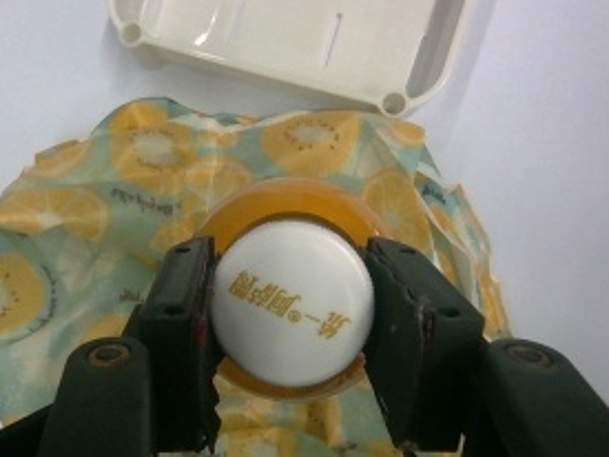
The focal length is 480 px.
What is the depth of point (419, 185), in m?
0.27
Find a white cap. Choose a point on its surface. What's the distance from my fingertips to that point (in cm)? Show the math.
Where the fingertips would meet: at (286, 294), depth ≈ 11.4 cm
White cap: at (293, 287), depth ≈ 9.0 cm
Ahead = object depth − fingertip depth = 9.0 − 11.4 = -2.4 cm
Right of the fingertips ≈ -0.1 cm
Down from the fingertips ≈ -0.3 cm
Distance = √(ahead² + right² + down²) = √((-2.4)² + (-0.1)² + (-0.3)²) = 2.4 cm
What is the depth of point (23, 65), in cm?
34.0
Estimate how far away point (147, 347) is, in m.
0.08
